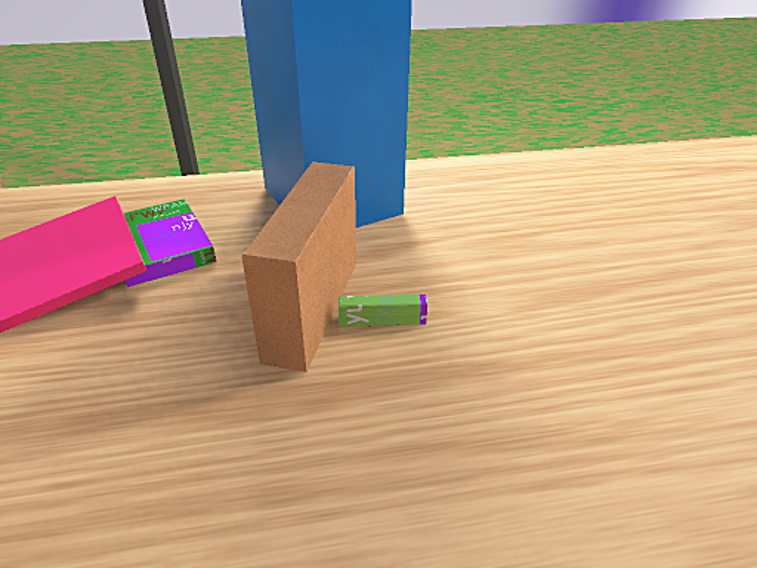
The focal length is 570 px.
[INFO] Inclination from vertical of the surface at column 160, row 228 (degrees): 90°
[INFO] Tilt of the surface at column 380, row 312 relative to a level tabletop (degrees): 89°
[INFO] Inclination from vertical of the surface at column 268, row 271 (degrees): 0°
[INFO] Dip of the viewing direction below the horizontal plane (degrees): 37°
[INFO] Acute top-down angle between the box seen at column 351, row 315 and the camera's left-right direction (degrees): 3°
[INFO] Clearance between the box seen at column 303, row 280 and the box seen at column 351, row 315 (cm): 0.5 centimetres
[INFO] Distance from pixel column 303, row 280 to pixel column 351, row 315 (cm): 7.4 centimetres
